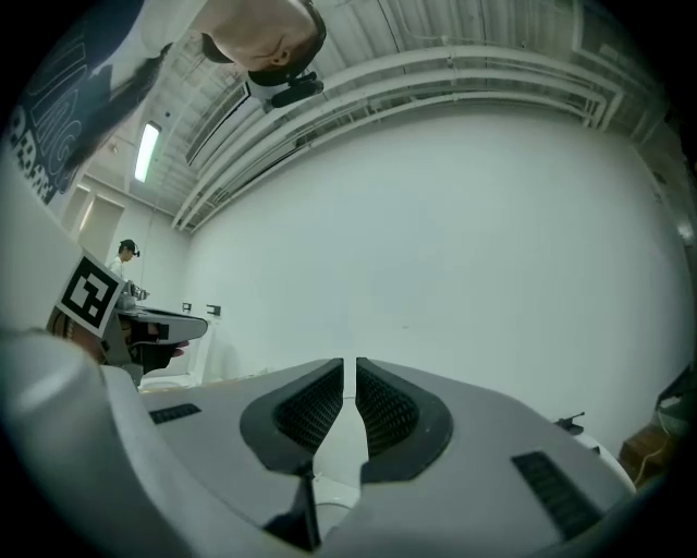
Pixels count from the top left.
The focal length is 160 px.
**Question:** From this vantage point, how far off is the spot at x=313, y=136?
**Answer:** ~1.276 m

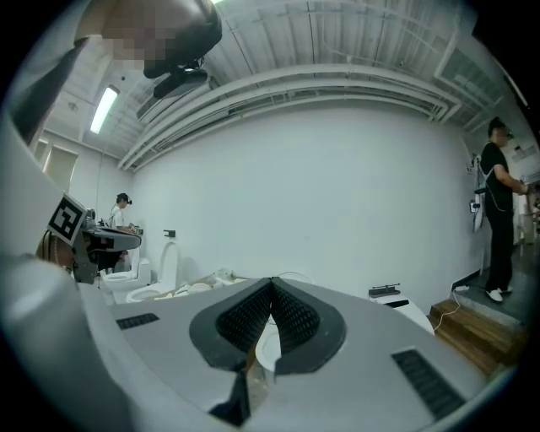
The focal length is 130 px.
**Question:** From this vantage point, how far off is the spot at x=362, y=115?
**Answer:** ~1.031 m

